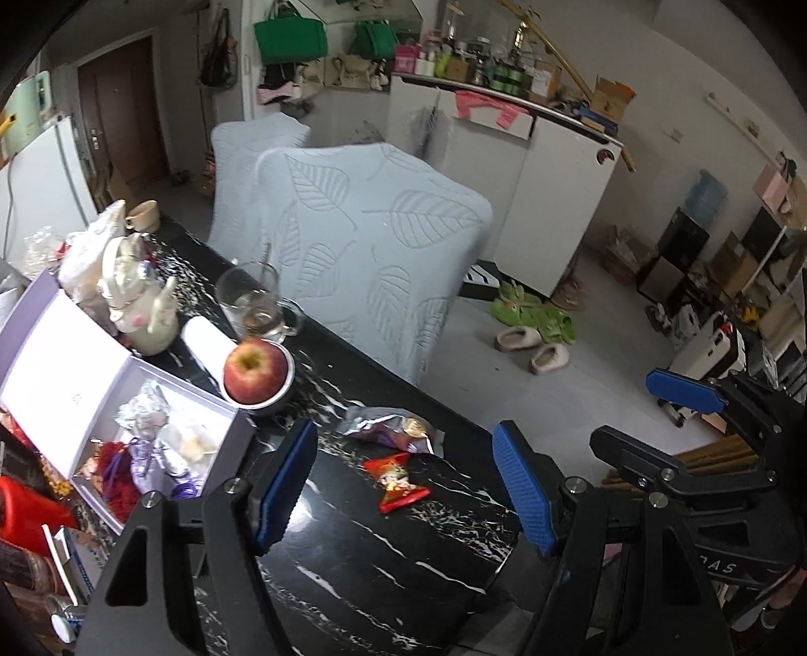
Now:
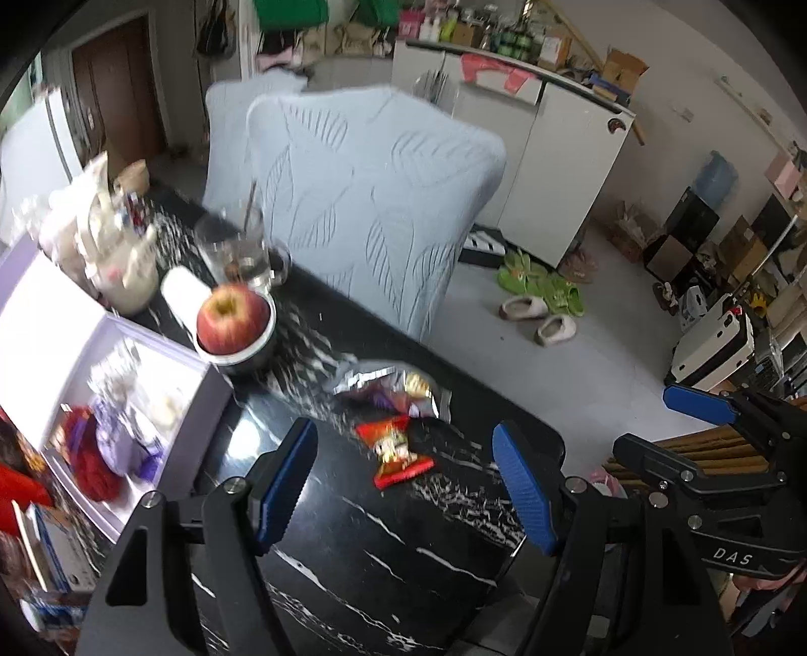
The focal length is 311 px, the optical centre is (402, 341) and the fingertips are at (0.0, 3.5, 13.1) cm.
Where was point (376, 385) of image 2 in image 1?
[380, 427]
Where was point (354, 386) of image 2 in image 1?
[362, 429]
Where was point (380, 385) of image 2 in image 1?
[384, 427]
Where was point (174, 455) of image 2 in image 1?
[208, 487]
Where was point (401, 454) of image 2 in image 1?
[402, 485]
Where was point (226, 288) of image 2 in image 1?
[249, 344]
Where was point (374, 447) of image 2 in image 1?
[380, 479]
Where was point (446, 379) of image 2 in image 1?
[440, 420]
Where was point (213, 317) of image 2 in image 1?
[239, 370]
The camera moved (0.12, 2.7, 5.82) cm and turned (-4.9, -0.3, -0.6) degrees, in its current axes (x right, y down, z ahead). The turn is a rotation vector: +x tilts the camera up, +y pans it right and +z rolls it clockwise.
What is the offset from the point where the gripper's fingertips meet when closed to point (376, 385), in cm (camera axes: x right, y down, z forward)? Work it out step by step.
In image 1: (380, 427)
Lens distortion: too large to triangulate
Depth by eye ≈ 29.2 cm
Right of the camera = (x - centre x) * depth / focal length = (376 - 402) * 29.2 / 311 = -2.4 cm
Down from the camera = (y - centre y) * depth / focal length = (385 - 341) * 29.2 / 311 = 4.1 cm
From the fingertips = (right, down, depth) - fingertips = (-2.4, 4.1, 29.2) - (0.0, 3.5, 13.1) = (-2.4, 0.6, 16.1) cm
Between the fingers? no
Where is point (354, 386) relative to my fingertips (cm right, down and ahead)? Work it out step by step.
In image 1: (362, 429)
Lens distortion: too large to triangulate
Depth by eye ≈ 28.1 cm
Right of the camera = (x - centre x) * depth / focal length = (354 - 402) * 28.1 / 311 = -4.3 cm
Down from the camera = (y - centre y) * depth / focal length = (386 - 341) * 28.1 / 311 = 4.1 cm
From the fingertips = (right, down, depth) - fingertips = (-4.3, 4.1, 28.1) - (0.0, 3.5, 13.1) = (-4.3, 0.6, 15.0) cm
Between the fingers? no
